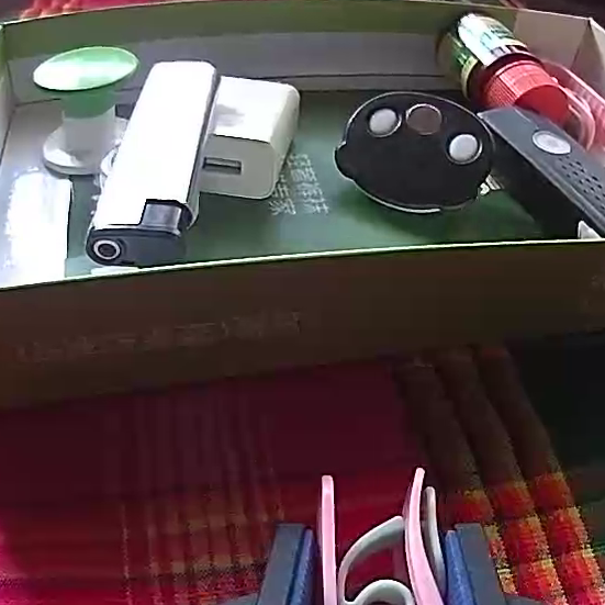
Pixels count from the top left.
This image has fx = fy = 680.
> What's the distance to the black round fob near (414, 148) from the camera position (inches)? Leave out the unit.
7.5
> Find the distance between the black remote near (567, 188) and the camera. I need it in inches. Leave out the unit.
7.4
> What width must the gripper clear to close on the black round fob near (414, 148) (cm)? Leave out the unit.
4.5
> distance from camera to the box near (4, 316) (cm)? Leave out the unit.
11.5
